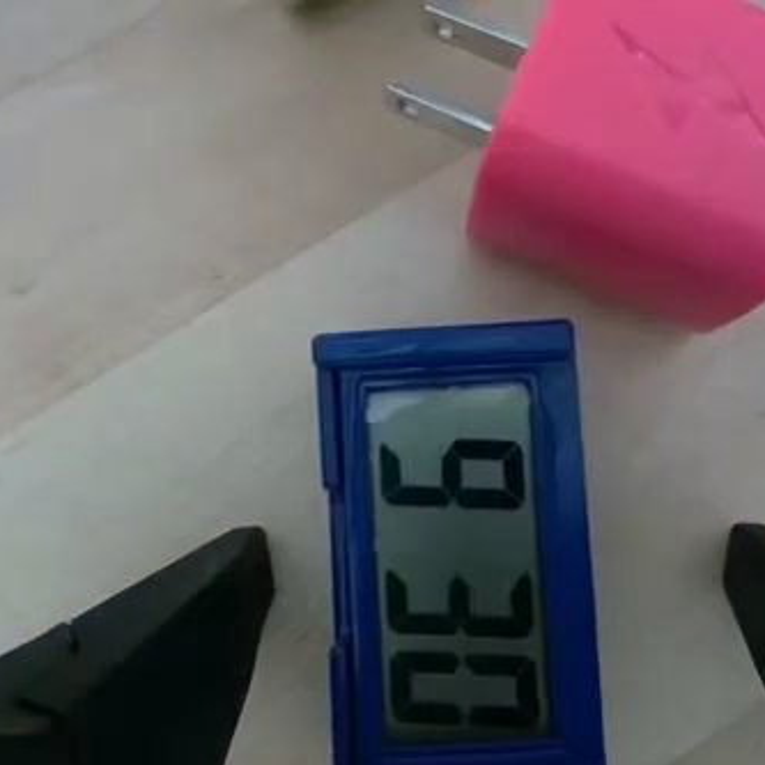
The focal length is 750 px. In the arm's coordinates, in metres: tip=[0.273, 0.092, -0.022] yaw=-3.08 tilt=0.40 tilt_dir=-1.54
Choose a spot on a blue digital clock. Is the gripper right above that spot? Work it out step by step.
Blue digital clock: pixel (467, 692)
Where the gripper would land: (493, 550)
Offset right in the image: about -0.005 m
Offset up in the image: about -0.016 m
Image right, in the arm's axes = (cos(yaw), sin(yaw)) = (cos(-3.08), sin(-3.08)) = (-0.998, -0.062)
Image up, in the arm's axes = (-sin(yaw), cos(yaw)) = (0.062, -0.998)
Move = offset right * image right + offset up * image up = -0.005 * (-0.998, -0.062) + (-0.016) * (0.062, -0.998) = (0.004, 0.016) m
New position = tip + move = (0.273, 0.092) + (0.004, 0.016) = (0.277, 0.108) m
Distance to move = sqrt(0.004^2 + 0.016^2) = 0.016 m
Lined up (within 0.02 m)? 0.016 < 0.02, so yes
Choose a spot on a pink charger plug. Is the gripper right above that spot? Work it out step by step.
Pink charger plug: pixel (743, 95)
Where the gripper would land: (493, 550)
Offset right in the image: about 0.030 m
Offset up in the image: about 0.058 m
Image right, in the arm's axes = (cos(yaw), sin(yaw)) = (cos(-3.08), sin(-3.08)) = (-0.998, -0.062)
Image up, in the arm's axes = (-sin(yaw), cos(yaw)) = (0.062, -0.998)
Move = offset right * image right + offset up * image up = 0.030 * (-0.998, -0.062) + 0.058 * (0.062, -0.998) = (-0.026, -0.060) m
New position = tip + move = (0.273, 0.092) + (-0.026, -0.060) = (0.247, 0.032) m
Distance to move = sqrt((-0.026)^2 + (-0.060)^2) = 0.065 m
Lined up (within 0.02 m)? 0.065 >= 0.02, so no
